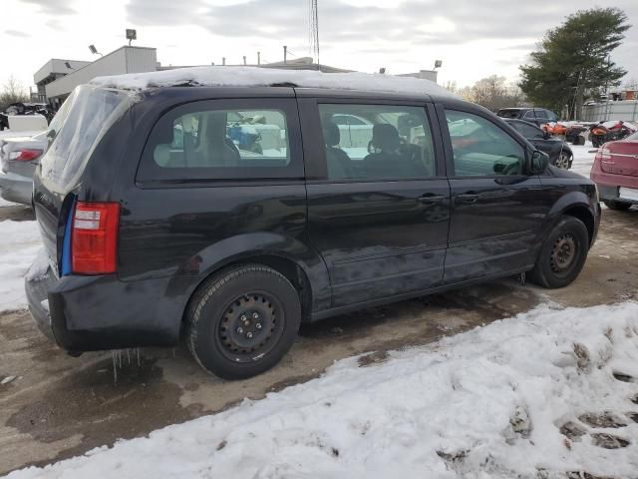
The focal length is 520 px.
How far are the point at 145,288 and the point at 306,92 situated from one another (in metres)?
1.56

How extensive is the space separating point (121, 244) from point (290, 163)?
1112mm

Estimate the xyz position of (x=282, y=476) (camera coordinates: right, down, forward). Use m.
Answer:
(-0.16, 1.02, 2.25)

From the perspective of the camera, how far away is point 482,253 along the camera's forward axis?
414 centimetres

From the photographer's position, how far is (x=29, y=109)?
38.6m

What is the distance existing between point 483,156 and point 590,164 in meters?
13.6

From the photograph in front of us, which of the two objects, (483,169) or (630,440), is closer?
(630,440)

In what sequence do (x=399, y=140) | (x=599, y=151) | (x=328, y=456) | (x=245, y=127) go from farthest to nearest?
1. (x=599, y=151)
2. (x=399, y=140)
3. (x=245, y=127)
4. (x=328, y=456)

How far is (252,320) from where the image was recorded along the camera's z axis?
3.15 m

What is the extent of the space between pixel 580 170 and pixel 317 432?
14.0 metres

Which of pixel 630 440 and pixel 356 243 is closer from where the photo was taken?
pixel 630 440

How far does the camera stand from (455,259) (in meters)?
3.97

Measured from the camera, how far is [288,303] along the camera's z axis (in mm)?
3246

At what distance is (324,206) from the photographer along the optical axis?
326 centimetres

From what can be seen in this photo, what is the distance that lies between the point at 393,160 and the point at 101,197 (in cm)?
194

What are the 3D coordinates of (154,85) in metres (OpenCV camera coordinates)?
(-0.93, -0.87, 2.93)

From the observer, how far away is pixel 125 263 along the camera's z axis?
2697 millimetres

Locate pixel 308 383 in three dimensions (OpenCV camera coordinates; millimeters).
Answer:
(-64, 875, 3152)

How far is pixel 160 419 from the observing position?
9.30ft

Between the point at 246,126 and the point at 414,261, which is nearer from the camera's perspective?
the point at 246,126

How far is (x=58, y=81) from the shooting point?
158 ft

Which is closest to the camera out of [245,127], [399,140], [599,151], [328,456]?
[328,456]

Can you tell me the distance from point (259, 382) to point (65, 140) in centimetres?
194
